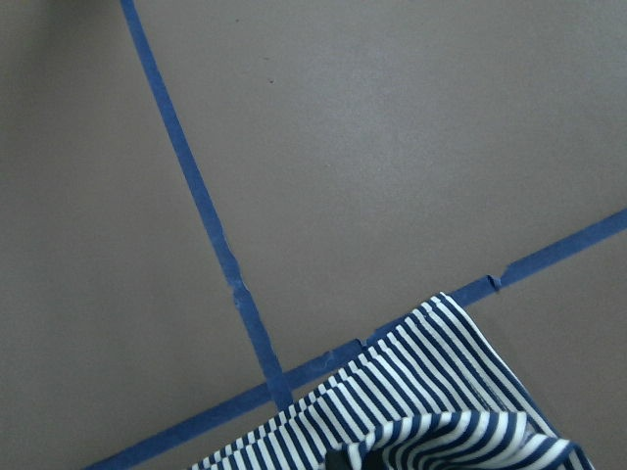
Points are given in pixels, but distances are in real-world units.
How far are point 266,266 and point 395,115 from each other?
0.417ft

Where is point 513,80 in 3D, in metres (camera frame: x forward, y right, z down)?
(0.289, 0.127, -0.098)

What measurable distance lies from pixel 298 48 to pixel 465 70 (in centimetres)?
11.6

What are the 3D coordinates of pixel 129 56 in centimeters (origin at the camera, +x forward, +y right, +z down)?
(33.8, -13.8, -13.3)

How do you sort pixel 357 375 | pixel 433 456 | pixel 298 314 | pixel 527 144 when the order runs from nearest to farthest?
pixel 433 456 < pixel 357 375 < pixel 298 314 < pixel 527 144

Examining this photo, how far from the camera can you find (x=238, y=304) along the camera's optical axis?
0.255 meters

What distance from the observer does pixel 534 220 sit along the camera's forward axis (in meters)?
0.253

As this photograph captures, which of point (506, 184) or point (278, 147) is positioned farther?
point (278, 147)

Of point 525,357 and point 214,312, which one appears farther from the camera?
point 214,312

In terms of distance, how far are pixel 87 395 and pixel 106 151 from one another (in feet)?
0.517

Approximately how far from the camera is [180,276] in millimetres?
266

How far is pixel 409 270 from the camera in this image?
250mm

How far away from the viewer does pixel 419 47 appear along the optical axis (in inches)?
12.13

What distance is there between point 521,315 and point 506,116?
0.125 meters

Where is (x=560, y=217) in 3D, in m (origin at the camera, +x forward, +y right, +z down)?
(0.252, 0.137, -0.009)

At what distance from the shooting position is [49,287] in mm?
274

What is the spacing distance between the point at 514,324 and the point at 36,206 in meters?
0.300

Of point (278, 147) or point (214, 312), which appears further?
point (278, 147)

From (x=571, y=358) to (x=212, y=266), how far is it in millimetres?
197

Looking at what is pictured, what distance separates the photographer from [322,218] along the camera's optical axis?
0.882ft

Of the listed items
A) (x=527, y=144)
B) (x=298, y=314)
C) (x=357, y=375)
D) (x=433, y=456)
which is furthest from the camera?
(x=527, y=144)

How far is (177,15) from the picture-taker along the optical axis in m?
0.348

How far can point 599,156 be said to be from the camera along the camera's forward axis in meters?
0.262
